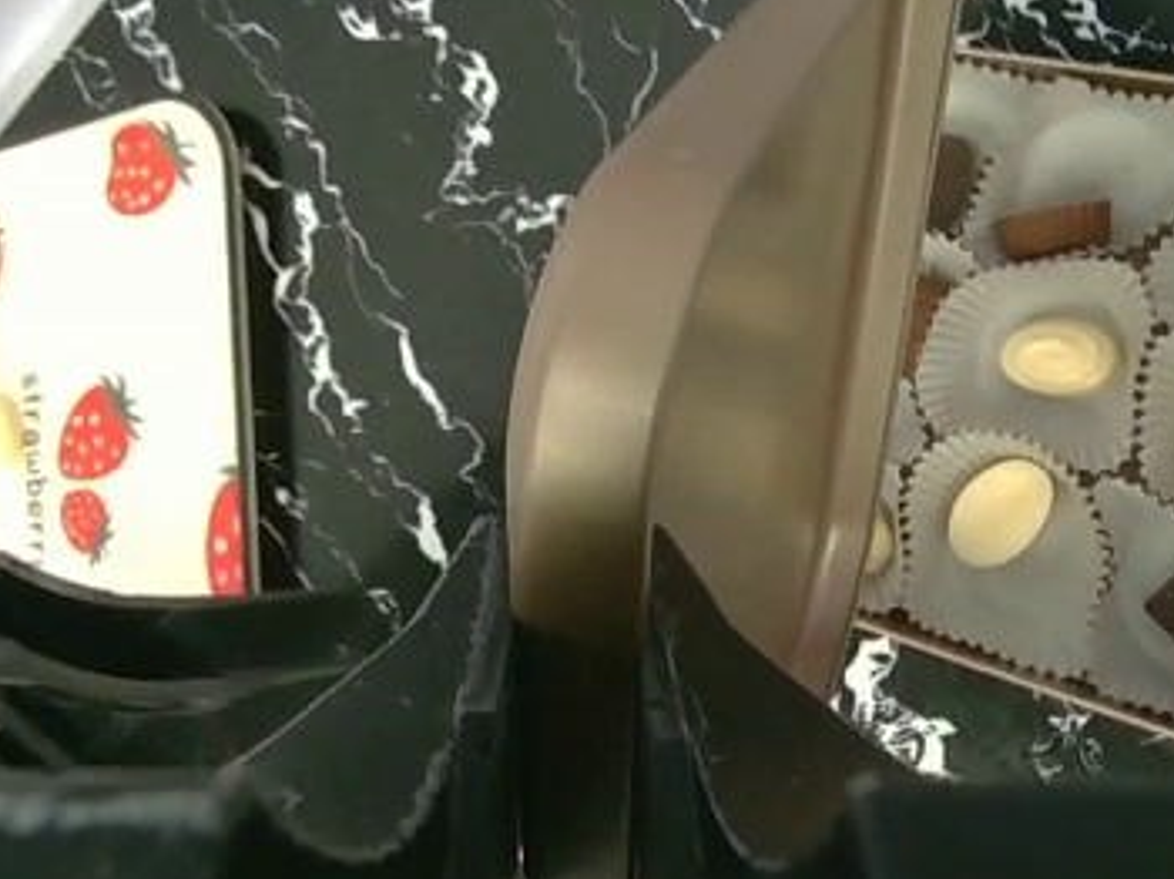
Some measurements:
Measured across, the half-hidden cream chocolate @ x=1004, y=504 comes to 2.8 cm.
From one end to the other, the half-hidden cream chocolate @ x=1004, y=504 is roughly 4.0 cm.
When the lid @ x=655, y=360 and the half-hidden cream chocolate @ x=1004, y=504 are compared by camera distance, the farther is the half-hidden cream chocolate.
